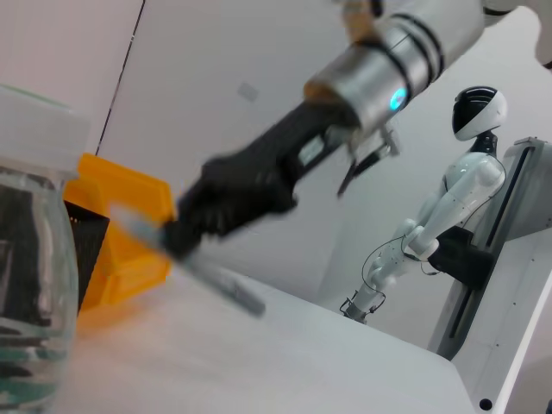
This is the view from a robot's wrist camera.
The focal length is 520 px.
Is the spot at pixel x=133, y=210 nearer than 21 cm to the camera or not? Reply YES or NO. Answer: NO
which is nearer, the spot at pixel x=42, y=216 or the spot at pixel x=58, y=92 Answer: The spot at pixel x=42, y=216
I'd like to know which is nearer the camera: the spot at pixel x=417, y=151 or the spot at pixel x=113, y=228. Answer: The spot at pixel x=113, y=228
